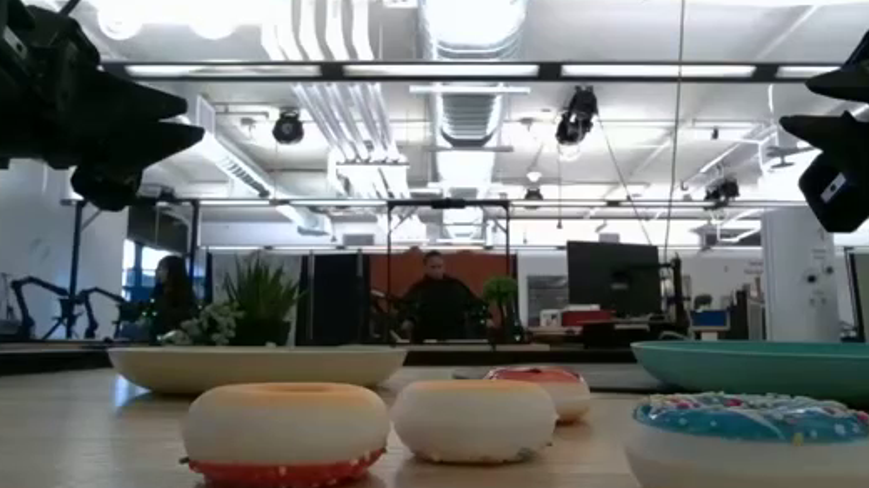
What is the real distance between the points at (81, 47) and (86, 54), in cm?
0.7
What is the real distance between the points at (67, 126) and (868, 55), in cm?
56.5
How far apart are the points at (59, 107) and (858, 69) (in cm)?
50.9
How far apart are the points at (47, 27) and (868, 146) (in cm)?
58.0
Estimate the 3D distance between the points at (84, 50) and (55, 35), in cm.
3.1
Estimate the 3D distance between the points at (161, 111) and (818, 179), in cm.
50.5
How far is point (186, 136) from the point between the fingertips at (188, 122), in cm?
1.7
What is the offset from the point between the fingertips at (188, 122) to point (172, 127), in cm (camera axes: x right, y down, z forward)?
-1.9, 0.0, 1.5
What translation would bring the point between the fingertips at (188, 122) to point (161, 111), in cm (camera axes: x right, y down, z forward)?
-0.7, -0.2, -2.3
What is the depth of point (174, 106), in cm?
38.8
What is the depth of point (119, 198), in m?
0.450
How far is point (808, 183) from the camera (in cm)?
44.4
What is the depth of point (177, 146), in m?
0.419
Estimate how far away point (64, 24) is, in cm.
39.6
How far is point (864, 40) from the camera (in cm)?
40.0
